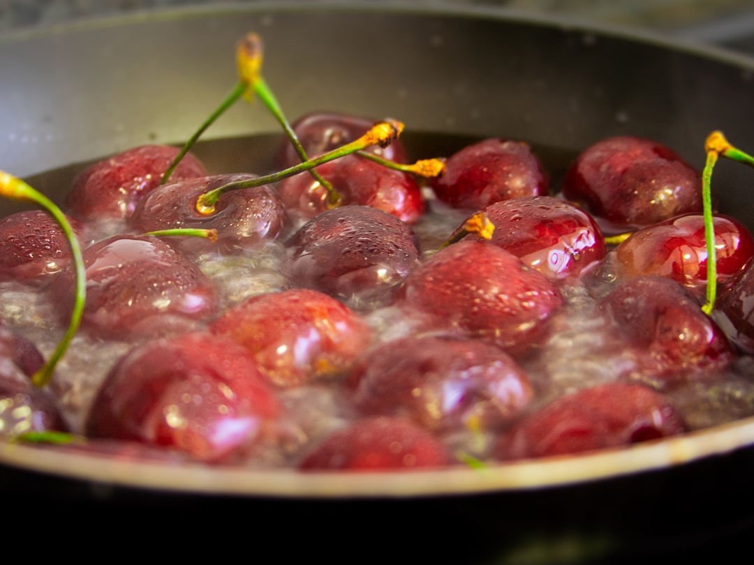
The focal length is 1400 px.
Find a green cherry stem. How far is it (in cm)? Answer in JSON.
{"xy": [361, 143], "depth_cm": 21.9}
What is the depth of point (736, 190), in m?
0.248
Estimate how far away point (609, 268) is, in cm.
22.5
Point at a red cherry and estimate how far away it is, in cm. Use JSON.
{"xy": [186, 397], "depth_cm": 17.1}
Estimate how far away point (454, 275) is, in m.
0.200
